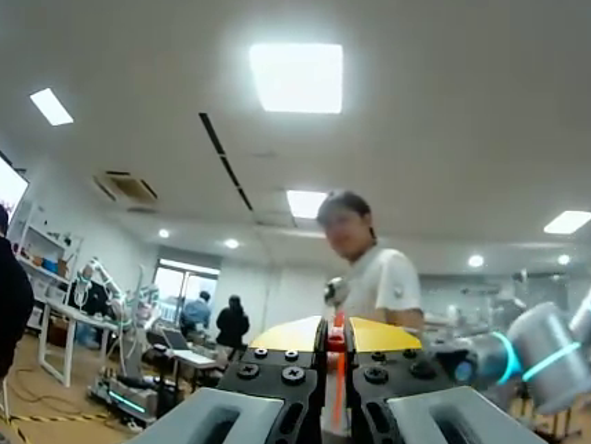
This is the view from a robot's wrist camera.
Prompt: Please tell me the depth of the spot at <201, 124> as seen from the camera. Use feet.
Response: 7.9

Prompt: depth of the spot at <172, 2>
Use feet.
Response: 4.4

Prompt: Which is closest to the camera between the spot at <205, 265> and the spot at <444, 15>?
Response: spot at <444, 15>

